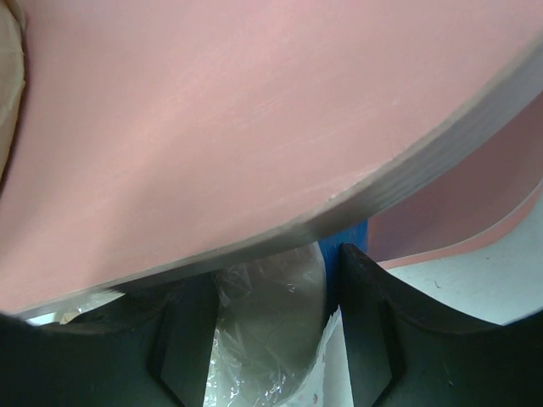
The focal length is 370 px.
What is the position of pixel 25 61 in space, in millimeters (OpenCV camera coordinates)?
(-64, -37, 98)

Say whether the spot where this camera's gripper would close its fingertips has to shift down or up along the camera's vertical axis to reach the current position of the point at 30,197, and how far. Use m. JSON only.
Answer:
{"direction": "up", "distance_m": 0.019}

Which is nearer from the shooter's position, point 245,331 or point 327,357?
point 245,331

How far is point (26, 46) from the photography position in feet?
0.321

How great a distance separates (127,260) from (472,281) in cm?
35.9

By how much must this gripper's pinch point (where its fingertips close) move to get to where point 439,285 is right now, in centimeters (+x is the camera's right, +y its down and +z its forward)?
(16.6, 6.5, 21.4)

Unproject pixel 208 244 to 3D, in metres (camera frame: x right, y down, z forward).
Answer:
(-0.011, 0.007, 0.064)

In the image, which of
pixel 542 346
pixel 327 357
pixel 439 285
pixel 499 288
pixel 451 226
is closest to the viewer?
pixel 542 346

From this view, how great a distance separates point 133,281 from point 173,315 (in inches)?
0.48

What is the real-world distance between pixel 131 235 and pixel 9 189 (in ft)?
0.165

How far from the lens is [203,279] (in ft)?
0.351

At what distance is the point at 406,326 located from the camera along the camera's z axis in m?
0.064

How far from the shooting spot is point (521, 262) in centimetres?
32.6

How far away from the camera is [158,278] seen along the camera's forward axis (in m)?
0.075

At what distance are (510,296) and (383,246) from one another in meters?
0.205

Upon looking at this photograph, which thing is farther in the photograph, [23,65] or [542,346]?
[23,65]

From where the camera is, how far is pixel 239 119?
0.065m

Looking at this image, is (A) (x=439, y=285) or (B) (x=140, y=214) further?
(A) (x=439, y=285)

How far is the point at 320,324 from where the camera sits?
0.380ft

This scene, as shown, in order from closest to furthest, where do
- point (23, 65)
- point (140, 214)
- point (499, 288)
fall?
point (140, 214) → point (23, 65) → point (499, 288)

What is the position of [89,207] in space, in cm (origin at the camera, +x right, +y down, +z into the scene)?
(-3.9, 0.1, 8.1)

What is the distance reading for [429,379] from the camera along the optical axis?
0.055m

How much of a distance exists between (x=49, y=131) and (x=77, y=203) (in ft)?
0.074

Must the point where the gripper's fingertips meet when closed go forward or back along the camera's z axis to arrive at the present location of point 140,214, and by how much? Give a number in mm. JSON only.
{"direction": "back", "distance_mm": 77}

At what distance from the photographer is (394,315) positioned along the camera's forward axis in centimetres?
7.3

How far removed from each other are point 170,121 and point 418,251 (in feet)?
0.537

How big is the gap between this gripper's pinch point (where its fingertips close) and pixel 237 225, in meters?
0.089
